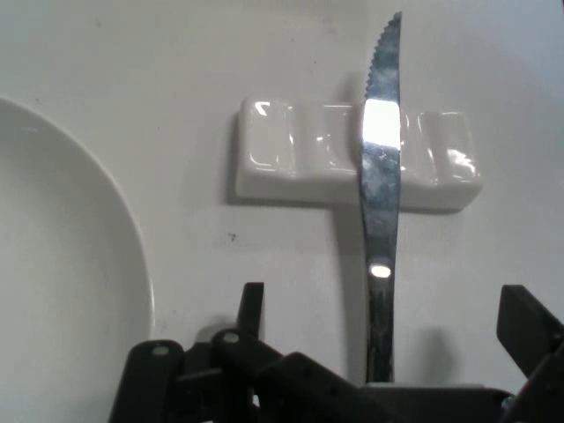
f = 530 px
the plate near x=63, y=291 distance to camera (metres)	0.212
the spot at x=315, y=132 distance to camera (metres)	0.237
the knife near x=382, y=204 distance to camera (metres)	0.230
